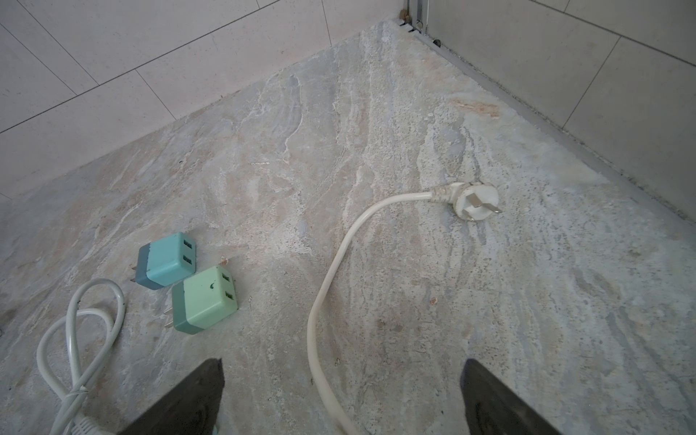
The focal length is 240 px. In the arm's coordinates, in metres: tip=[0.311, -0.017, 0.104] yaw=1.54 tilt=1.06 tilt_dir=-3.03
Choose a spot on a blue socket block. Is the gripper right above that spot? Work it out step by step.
Blue socket block: at (168, 256)
Where the gripper would land: (366, 387)
Error right in the picture ≈ -0.180 m
Error up in the picture ≈ 0.104 m
Picture right, in the arm's axes = (cos(yaw), sin(yaw)) = (cos(1.54), sin(1.54)) = (0.031, 1.000)
Picture up, in the arm's axes = (-sin(yaw), cos(yaw)) = (-1.000, 0.031)
Move = error right × picture right + error up × picture up = -0.180 × (0.031, 1.000) + 0.104 × (-1.000, 0.031) = (-0.110, -0.177) m
Goal = tip + move = (0.311, -0.017) + (-0.110, -0.177) = (0.201, -0.194) m
Distance to move = √((-0.110)² + (-0.177)²) = 0.208 m
Lined up (within 0.02 m)? 0.208 ≥ 0.02, so no
